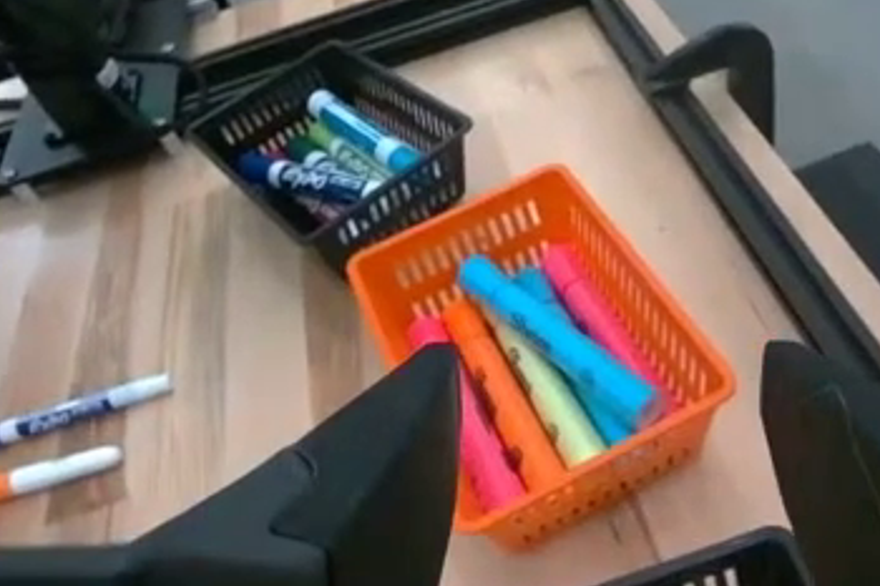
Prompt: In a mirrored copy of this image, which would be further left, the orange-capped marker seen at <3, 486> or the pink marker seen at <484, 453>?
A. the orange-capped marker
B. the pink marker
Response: B

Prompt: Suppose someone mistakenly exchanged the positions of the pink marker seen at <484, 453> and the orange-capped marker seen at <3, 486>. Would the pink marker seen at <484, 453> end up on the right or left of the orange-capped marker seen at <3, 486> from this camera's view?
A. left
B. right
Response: A

